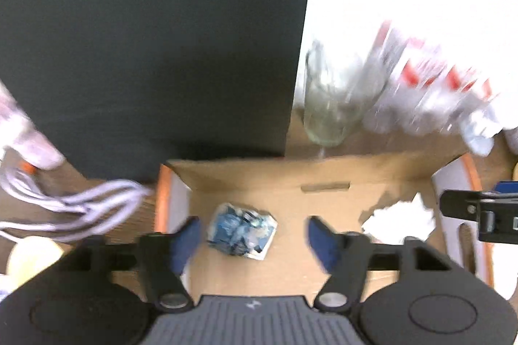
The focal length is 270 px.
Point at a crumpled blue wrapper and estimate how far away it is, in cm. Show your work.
Position in the image: (243, 229)
Opposite edges: (210, 223), (272, 240)
Apparent size = sqrt((272 - 210)^2 + (240 - 223)^2) = 64 px
Real size: about 7.2 cm
Distance from the camera = focal length * real size / apparent size = 270 * 7.2 / 64 = 30.4 cm
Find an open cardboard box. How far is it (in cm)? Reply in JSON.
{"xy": [292, 177], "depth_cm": 29.2}
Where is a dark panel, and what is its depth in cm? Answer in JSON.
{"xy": [128, 21], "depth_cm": 13.2}
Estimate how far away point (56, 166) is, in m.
0.32
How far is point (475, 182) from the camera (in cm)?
25.6
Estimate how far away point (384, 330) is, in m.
0.04
